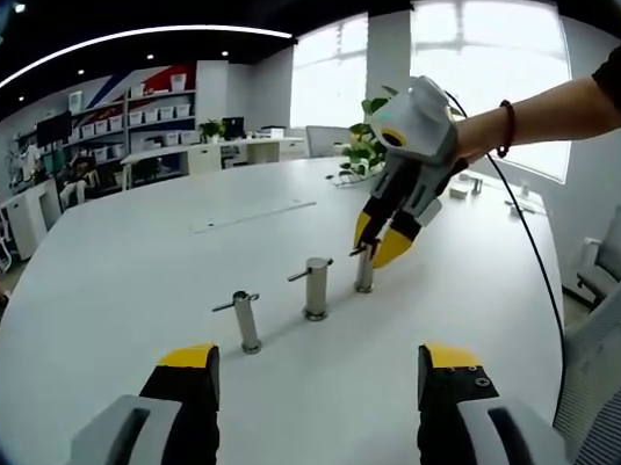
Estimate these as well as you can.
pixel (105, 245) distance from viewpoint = 36cm
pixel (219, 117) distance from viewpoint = 491cm
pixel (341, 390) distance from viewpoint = 17cm
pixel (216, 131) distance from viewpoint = 304cm
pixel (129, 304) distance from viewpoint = 23cm
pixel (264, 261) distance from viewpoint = 34cm
